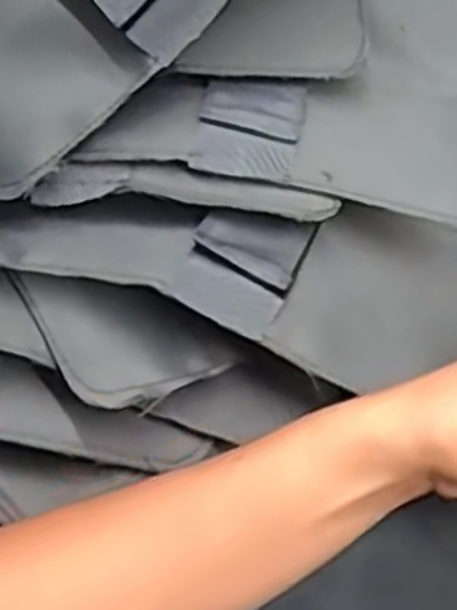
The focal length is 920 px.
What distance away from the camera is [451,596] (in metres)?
0.486

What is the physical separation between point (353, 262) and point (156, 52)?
0.152 m

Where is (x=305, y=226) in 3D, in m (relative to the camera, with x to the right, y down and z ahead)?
(0.039, -0.039, 0.460)

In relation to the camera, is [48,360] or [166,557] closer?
[166,557]

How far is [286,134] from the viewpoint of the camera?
1.514 feet

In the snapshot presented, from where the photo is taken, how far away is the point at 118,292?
1.469 ft

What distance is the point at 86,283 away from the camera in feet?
1.467

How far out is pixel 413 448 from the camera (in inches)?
13.29

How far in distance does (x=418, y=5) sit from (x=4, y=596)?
41.8cm

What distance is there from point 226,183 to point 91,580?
192mm

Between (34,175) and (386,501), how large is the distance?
225mm

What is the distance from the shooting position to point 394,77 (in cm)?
53.2

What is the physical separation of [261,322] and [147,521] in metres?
0.116

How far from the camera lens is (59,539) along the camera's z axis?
37.3 cm

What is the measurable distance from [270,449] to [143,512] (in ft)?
0.174

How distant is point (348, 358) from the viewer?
468mm

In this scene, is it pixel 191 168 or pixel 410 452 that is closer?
pixel 410 452

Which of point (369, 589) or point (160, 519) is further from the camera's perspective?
point (369, 589)

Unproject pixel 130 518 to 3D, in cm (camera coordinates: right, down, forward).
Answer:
(-3.6, 7.8, 36.9)

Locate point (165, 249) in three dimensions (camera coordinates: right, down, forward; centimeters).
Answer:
(-3.0, -2.7, 45.2)

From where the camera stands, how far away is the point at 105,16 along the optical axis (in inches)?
16.96
